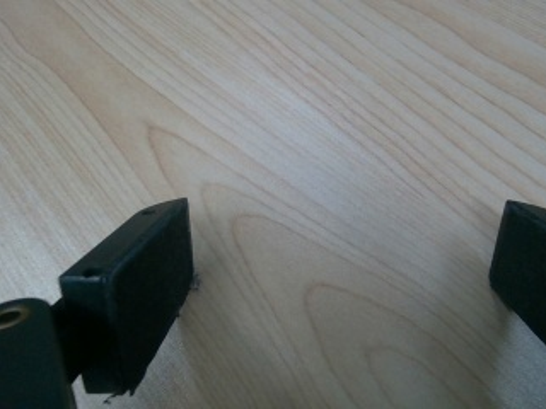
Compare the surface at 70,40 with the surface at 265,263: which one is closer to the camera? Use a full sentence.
Looking at the surface at 70,40 and the surface at 265,263, the camera sits closer to the surface at 265,263.
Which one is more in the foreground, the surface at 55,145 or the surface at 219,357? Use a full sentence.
When the surface at 55,145 and the surface at 219,357 are compared by distance to the camera, the closer is the surface at 219,357.
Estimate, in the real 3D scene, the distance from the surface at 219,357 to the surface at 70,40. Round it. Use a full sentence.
The actual distance between the surface at 219,357 and the surface at 70,40 is close to 14 centimeters.
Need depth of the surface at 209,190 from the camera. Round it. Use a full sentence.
The camera's distance to the surface at 209,190 comes out to 11 centimeters.
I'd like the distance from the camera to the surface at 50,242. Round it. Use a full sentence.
Seen from the camera, the surface at 50,242 lies at a depth of 11 centimeters.
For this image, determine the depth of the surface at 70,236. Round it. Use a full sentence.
Seen from the camera, the surface at 70,236 lies at a depth of 11 centimeters.
